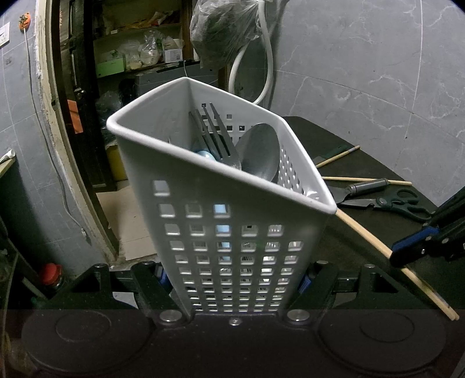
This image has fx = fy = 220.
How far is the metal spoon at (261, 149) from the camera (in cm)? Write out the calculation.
True size ~ 3.2 cm
Opposite edges: (238, 140), (279, 156)
Size in the image = sqrt((279 - 238)**2 + (156 - 140)**2) = 44 px
Depth = focal length * true size / size in the image = 220 * 3.2 / 44 = 16.0 cm
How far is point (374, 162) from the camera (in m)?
0.423
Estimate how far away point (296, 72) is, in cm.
61.2
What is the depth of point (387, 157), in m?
0.407
